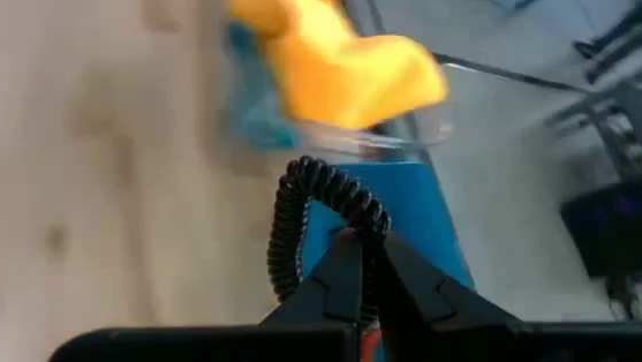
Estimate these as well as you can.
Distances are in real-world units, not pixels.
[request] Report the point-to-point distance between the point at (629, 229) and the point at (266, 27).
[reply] Approx. 8.1 feet
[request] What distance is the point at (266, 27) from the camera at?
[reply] Approx. 0.8 feet
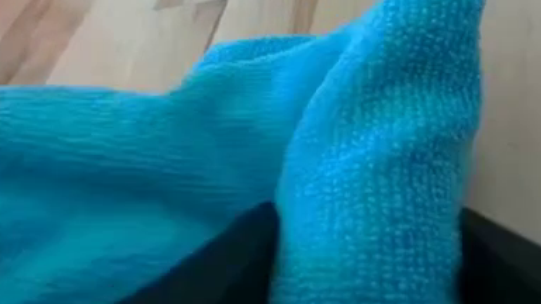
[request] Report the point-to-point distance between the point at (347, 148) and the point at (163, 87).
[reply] Approx. 0.4 feet
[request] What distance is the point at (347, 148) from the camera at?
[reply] Approx. 0.3 feet
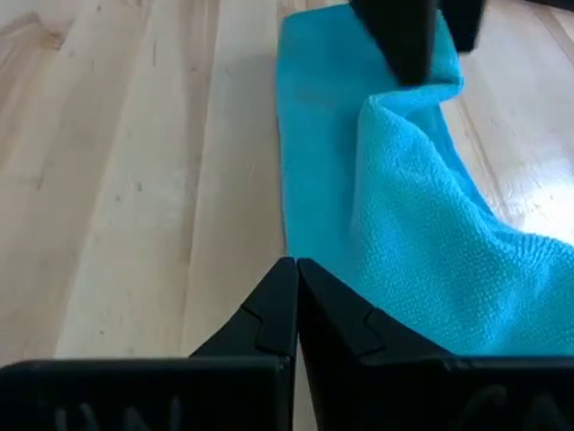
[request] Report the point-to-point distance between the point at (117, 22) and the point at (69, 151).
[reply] Approx. 0.4 feet
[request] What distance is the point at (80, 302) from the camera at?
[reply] Approx. 0.5 feet
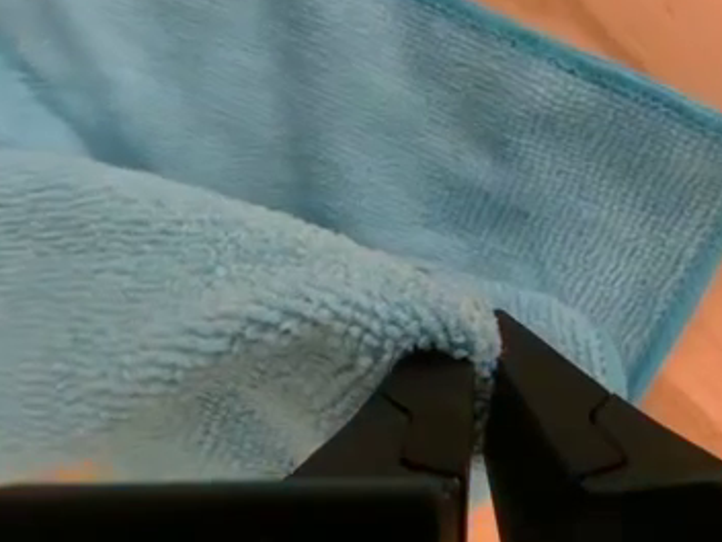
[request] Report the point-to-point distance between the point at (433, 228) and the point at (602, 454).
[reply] Approx. 0.3 feet
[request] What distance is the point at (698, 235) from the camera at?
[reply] Approx. 0.5 feet
